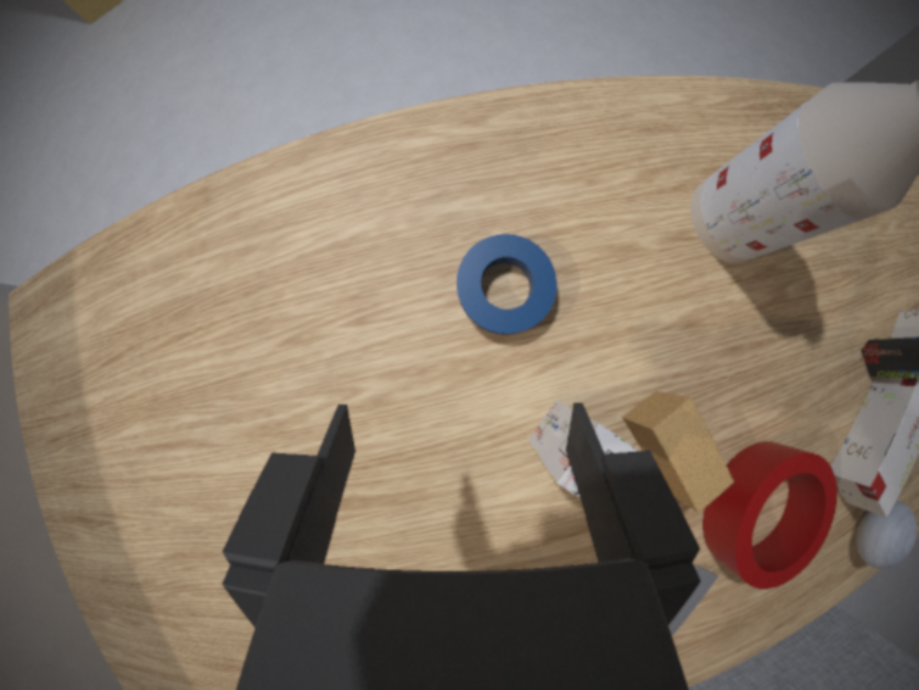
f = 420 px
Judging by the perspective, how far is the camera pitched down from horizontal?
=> about 88°
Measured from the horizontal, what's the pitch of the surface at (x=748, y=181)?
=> about 90°
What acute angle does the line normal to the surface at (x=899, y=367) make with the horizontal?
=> about 0°
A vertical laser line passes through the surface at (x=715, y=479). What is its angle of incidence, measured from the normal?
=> about 0°
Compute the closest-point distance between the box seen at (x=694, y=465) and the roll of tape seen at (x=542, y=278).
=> about 9 cm
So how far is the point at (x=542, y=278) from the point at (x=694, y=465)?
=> about 14 cm
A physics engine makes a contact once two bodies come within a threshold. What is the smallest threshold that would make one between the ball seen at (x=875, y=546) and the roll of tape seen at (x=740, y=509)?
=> about 10 cm
